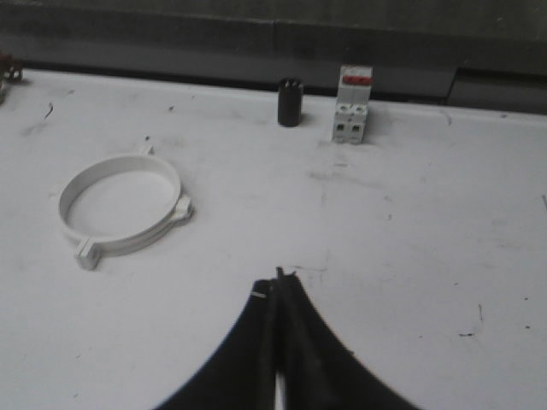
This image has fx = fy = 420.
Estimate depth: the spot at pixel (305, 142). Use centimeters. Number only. 50.5
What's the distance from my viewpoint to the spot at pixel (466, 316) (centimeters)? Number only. 34.4
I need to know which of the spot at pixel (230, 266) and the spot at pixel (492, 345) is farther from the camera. spot at pixel (230, 266)
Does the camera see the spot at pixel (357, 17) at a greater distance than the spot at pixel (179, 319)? yep
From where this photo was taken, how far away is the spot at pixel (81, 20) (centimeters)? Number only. 55.0
